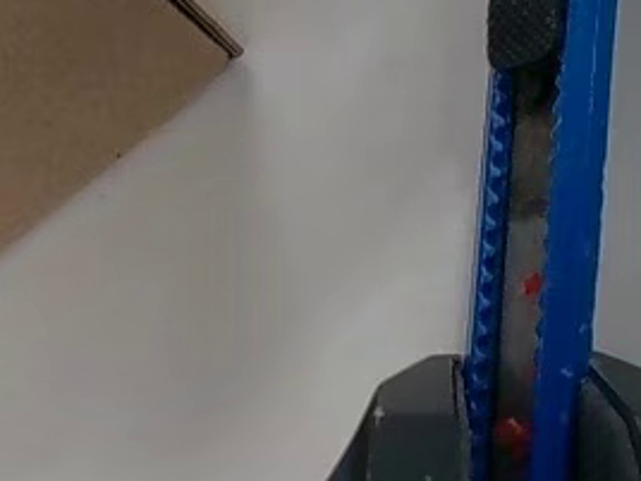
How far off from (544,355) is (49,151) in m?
0.070

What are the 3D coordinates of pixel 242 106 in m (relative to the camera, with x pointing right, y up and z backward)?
(-0.011, 0.019, -0.138)

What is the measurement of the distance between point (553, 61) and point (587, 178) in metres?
0.018

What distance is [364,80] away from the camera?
13.0cm

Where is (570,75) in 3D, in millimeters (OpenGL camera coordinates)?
(27, 18, -101)

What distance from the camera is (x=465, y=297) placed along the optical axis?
11.7 cm

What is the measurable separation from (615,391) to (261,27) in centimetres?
8.1

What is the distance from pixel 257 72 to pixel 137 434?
53 mm

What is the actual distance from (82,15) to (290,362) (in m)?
0.049

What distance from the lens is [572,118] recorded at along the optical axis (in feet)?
0.324

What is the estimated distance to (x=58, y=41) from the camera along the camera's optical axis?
104 mm

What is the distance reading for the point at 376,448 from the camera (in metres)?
0.074

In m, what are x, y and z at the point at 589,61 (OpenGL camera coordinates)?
(0.029, 0.019, -0.101)

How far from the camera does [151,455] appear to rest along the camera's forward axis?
0.130m

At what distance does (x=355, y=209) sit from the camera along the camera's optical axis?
0.413ft

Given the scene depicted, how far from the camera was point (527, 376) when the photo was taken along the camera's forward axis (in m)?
0.097

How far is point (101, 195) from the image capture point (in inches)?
5.66

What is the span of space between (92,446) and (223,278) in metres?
0.030
